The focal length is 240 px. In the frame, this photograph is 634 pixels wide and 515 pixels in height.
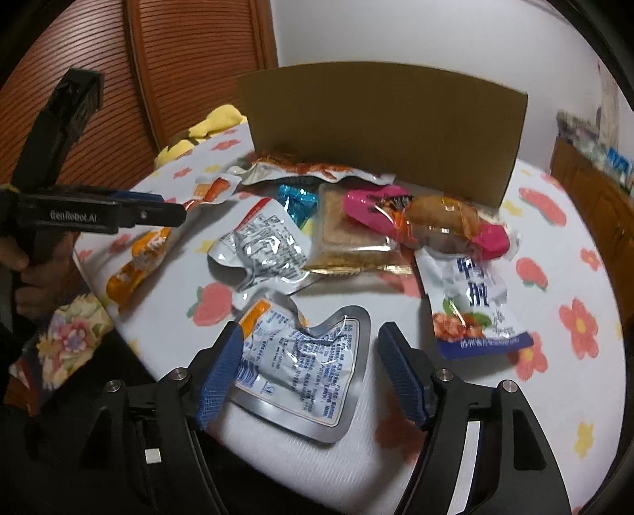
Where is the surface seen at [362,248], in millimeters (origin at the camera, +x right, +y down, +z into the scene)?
(31, -8, 142)

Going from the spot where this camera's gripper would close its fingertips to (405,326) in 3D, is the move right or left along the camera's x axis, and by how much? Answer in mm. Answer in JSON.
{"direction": "right", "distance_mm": 52}

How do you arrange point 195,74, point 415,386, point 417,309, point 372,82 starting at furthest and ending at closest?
point 195,74 → point 372,82 → point 417,309 → point 415,386

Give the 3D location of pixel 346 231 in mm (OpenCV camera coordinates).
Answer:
(23, -20, 154)

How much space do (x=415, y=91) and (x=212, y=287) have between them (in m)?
0.23

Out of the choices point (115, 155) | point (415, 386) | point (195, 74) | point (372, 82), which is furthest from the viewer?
point (195, 74)

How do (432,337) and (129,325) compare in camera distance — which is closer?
(432,337)

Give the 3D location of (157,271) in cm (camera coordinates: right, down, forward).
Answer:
(-12.8, 0.8, 17.7)

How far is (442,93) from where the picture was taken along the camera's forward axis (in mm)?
143

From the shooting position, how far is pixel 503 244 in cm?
11.1

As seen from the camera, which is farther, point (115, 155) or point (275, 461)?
point (115, 155)

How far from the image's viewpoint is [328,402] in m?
0.10

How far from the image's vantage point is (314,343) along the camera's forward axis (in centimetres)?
11.4

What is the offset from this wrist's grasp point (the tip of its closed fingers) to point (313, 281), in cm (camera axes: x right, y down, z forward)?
(0.1, -2.4, 2.4)

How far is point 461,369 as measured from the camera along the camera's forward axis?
0.10 metres

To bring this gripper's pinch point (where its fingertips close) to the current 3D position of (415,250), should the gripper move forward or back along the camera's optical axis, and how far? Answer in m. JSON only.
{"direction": "forward", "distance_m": 0.023}

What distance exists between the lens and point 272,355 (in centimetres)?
11.2

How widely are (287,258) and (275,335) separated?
0.05 meters

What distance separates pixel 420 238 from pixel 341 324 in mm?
75

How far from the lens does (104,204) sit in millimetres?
100

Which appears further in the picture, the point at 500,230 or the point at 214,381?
the point at 500,230

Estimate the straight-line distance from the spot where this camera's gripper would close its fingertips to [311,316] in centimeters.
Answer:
1.0

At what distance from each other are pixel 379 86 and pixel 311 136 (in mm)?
98

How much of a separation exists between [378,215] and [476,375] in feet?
0.37

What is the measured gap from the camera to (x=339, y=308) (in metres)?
0.14

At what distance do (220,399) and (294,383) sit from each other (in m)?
0.04

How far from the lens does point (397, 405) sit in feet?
0.32
